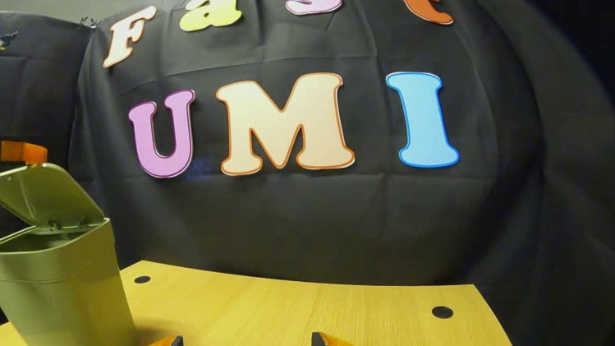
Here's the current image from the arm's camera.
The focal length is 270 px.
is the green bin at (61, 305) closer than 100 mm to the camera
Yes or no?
No.
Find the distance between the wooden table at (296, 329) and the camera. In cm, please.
Its depth is about 45.7 cm.
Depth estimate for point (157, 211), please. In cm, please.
Approximately 77.1 cm.
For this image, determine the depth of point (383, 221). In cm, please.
Around 66.2 cm.
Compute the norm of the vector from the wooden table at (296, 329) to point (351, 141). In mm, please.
That's roughly 504 mm.
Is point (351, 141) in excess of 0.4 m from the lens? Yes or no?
Yes.
